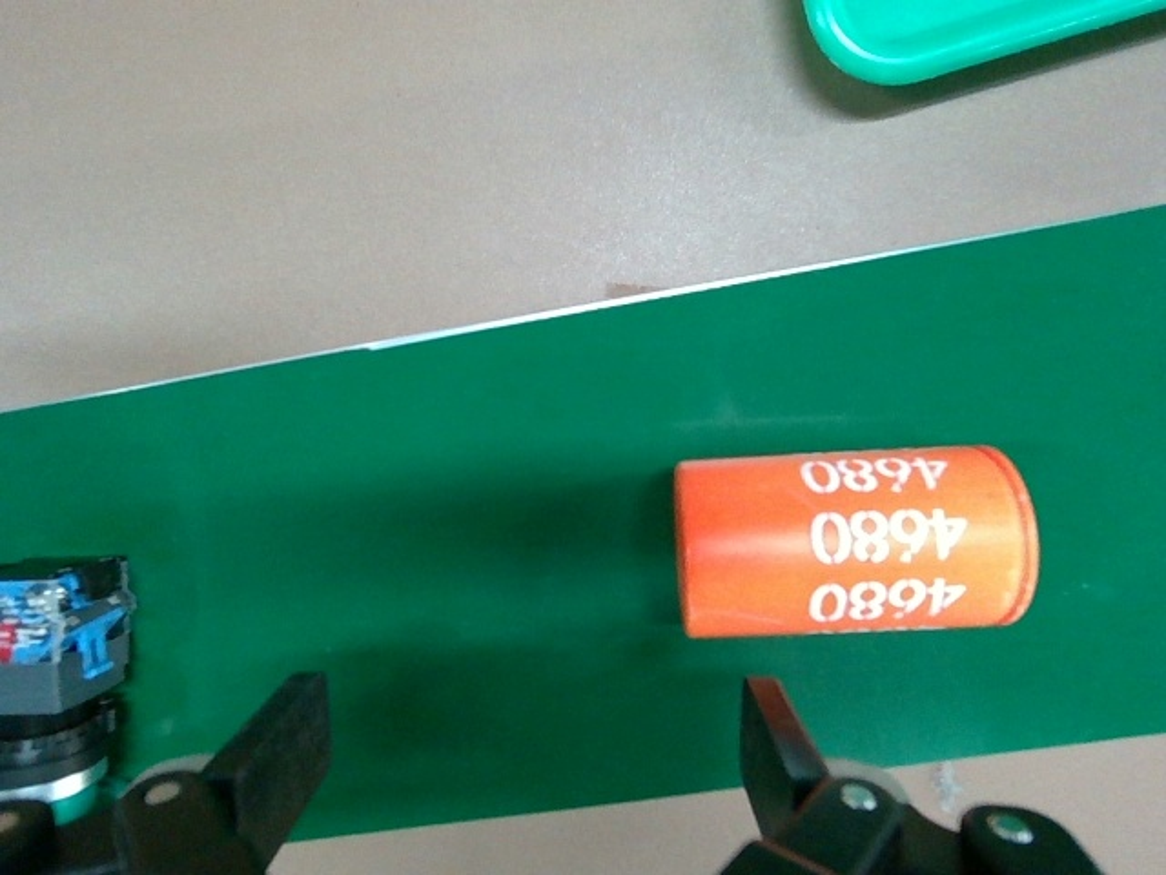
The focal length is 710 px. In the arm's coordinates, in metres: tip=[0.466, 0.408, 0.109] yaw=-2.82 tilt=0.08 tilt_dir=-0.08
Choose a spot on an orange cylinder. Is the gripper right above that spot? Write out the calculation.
Orange cylinder: at (855, 542)
Going straight down, the gripper lands at: (560, 630)
Error right in the picture ≈ 0.074 m
Error up in the picture ≈ 0.035 m
Picture right, in the arm's axes = (cos(yaw), sin(yaw)) = (cos(-2.82), sin(-2.82)) = (-0.949, -0.316)
Picture up, in the arm's axes = (-sin(yaw), cos(yaw)) = (0.316, -0.949)
Move = error right × picture right + error up × picture up = 0.074 × (-0.949, -0.316) + 0.035 × (0.316, -0.949) = (-0.059, -0.057) m
Target = tip + move = (0.466, 0.408) + (-0.059, -0.057) = (0.407, 0.351) m
Length of the move = √((-0.059)² + (-0.057)²) = 0.082 m
Lined up (within 0.02 m)? 0.082 ≥ 0.02, so no
